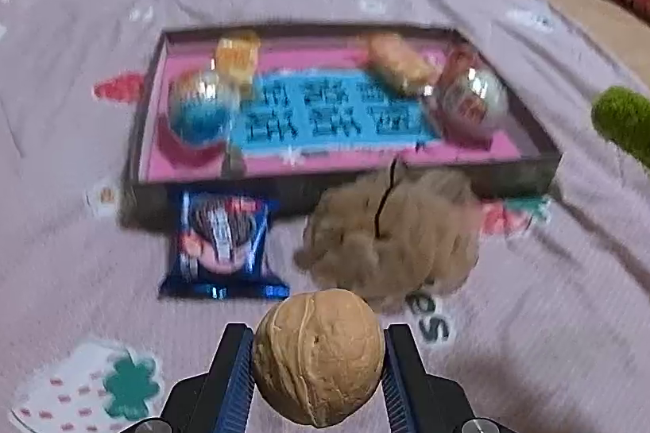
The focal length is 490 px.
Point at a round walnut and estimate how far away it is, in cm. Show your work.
Pixel: (319, 346)
Edges: (318, 291), (318, 427)
Apparent size = 427 - 291 = 136 px
True size ≈ 3.2 cm
Distance from the camera = focal length * true size / apparent size = 490 * 3.2 / 136 = 11.5 cm
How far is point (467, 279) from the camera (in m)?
0.277
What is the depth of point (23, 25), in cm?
49.8
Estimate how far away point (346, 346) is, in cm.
10.7
